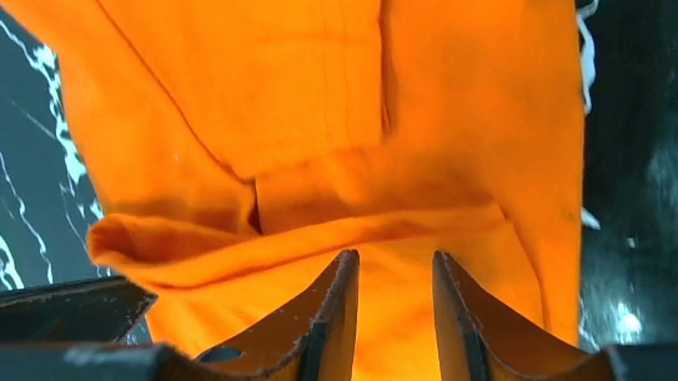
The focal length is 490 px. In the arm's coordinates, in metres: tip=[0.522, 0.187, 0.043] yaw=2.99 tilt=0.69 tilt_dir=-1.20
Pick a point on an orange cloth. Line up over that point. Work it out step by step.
Orange cloth: at (370, 56)
Spot straight below the gripper: (408, 248)
Error right in the image ~ -0.014 m
Error up in the image ~ 0.060 m
Image right, in the arm's axes = (cos(yaw), sin(yaw)) = (cos(2.99), sin(2.99)) = (-0.989, 0.151)
Image up, in the arm's axes = (-sin(yaw), cos(yaw)) = (-0.151, -0.989)
Move = error right * image right + error up * image up = -0.014 * (-0.989, 0.151) + 0.060 * (-0.151, -0.989) = (0.005, -0.061) m
Goal = tip + move = (0.522, 0.187) + (0.005, -0.061) = (0.527, 0.126) m
Distance to move = sqrt(0.005**2 + (-0.061)**2) = 0.061 m
Lined up to begin with (within 0.02 m)? 0.061 >= 0.02, so no
